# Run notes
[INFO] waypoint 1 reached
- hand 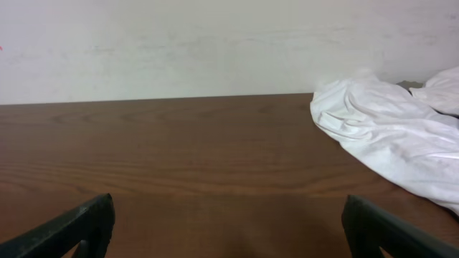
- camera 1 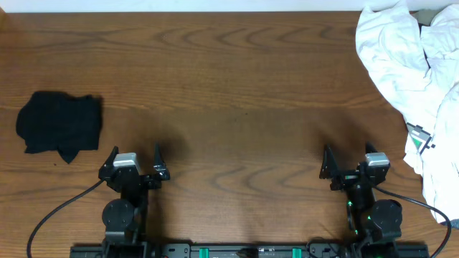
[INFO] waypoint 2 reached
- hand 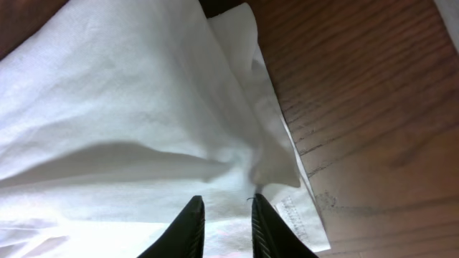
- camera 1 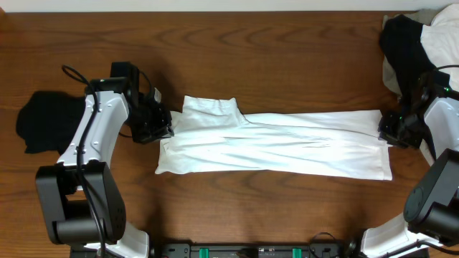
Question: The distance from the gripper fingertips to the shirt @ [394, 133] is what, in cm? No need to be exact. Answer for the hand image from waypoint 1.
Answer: 38

